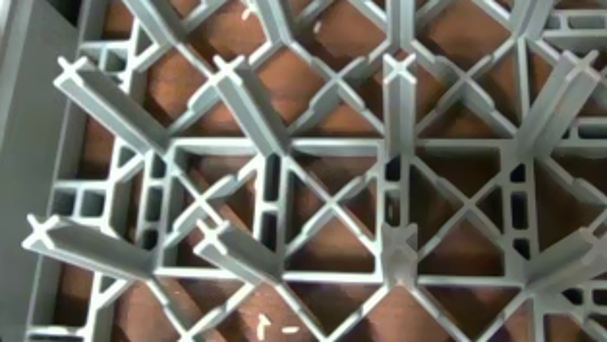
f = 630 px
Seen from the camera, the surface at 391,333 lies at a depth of 245 millimeters.
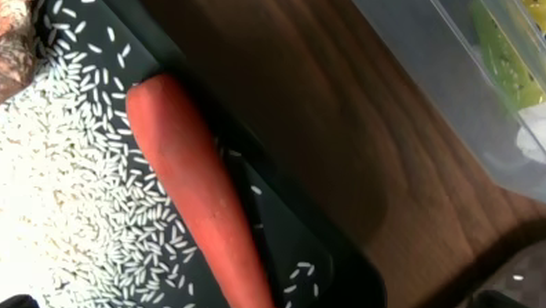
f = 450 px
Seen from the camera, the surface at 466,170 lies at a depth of 246 millimeters.
